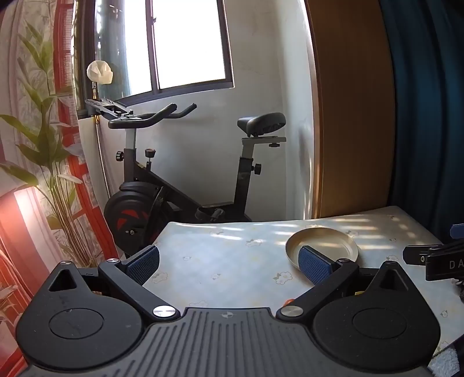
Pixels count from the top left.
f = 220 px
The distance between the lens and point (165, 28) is 106.4 cm.
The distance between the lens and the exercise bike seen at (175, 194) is 107.0 cm.
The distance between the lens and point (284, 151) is 124.4 cm.
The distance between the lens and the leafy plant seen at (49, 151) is 53.0 cm.
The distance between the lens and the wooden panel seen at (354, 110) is 57.1 cm.
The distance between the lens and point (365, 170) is 65.0 cm.
